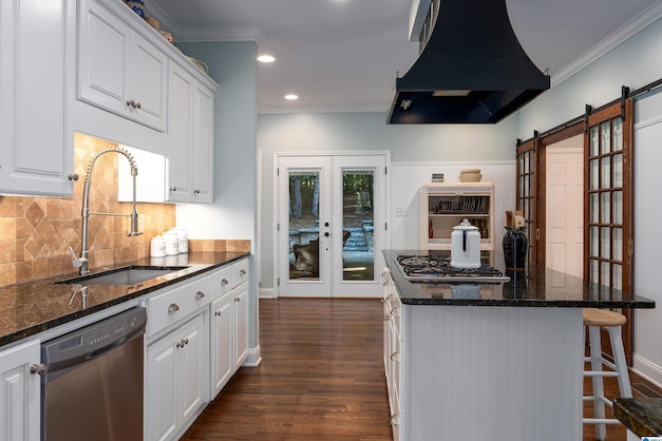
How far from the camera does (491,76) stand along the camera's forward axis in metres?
2.22

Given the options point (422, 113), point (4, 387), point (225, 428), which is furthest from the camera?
point (422, 113)

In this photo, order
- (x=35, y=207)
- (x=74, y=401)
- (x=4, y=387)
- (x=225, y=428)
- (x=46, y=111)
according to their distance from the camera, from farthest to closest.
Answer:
1. (x=225, y=428)
2. (x=35, y=207)
3. (x=46, y=111)
4. (x=74, y=401)
5. (x=4, y=387)

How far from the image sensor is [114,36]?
7.07 ft

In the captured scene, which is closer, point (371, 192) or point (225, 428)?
point (225, 428)

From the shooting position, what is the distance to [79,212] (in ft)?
7.93

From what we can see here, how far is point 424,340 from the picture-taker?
1.83 metres

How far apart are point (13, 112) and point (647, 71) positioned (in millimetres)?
3989

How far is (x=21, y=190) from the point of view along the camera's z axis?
1.58 meters

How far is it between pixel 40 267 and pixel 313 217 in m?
4.28

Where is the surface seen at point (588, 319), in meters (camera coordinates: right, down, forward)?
(1.34, 0.52, 2.26)

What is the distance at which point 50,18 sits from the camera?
1.71m

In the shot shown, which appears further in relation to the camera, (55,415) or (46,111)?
(46,111)

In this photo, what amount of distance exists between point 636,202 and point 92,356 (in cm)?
377

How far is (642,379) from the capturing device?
3285 mm

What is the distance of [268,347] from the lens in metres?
4.01

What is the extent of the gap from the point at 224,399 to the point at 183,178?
5.00ft

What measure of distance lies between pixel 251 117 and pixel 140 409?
238 cm

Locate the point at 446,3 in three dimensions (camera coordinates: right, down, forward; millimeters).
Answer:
(621, -1170, 2337)

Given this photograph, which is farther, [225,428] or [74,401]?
[225,428]

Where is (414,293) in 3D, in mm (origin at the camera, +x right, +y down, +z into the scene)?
(339, 299, 1759)

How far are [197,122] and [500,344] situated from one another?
8.35 ft

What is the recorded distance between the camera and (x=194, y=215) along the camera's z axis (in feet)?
11.7
